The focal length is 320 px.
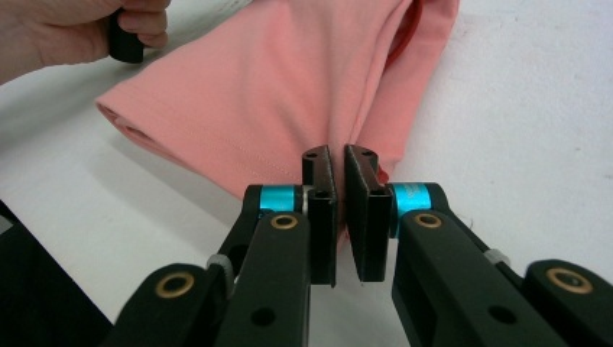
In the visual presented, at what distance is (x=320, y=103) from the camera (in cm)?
15.4

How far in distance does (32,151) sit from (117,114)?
0.10m

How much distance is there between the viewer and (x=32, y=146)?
224 millimetres

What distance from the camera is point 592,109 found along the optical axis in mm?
133

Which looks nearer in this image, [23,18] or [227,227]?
[227,227]

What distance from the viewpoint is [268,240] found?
6.4 centimetres

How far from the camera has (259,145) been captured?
149 millimetres

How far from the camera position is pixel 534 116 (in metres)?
0.14

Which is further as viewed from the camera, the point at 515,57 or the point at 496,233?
the point at 515,57

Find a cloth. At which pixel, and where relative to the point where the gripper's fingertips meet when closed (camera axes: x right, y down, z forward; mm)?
(281, 80), offset (-22, -56, 56)

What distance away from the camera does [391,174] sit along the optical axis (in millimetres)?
135

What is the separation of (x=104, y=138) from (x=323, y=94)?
0.498 ft

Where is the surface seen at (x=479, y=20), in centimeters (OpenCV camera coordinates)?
(10.5, -9.3, 19.0)

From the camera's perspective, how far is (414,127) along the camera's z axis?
149mm

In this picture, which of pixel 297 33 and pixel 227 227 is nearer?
pixel 227 227

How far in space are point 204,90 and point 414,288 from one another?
15.3 centimetres

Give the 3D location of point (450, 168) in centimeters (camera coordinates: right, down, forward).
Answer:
(6.0, -0.2, 13.1)
